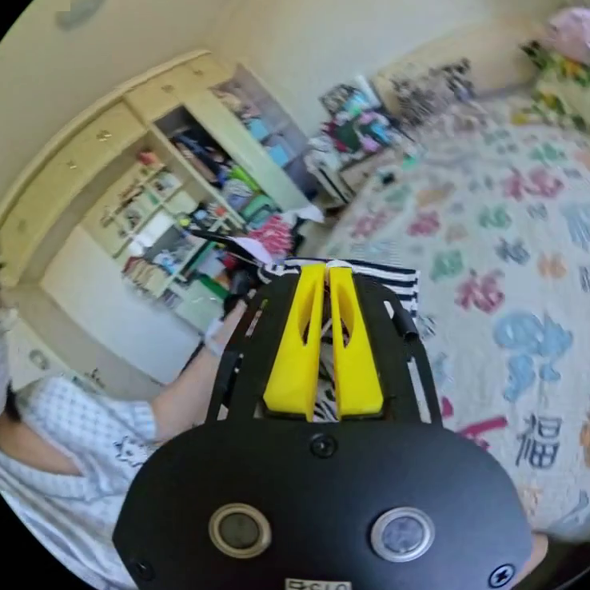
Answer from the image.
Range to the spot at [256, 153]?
241.5 cm, roughly.
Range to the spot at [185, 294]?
233.4 cm, roughly.
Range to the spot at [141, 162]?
220.9 cm, roughly.
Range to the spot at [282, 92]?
200.4 cm, roughly.
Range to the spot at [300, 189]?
295.9 cm, roughly.
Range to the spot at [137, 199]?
227.2 cm, roughly.
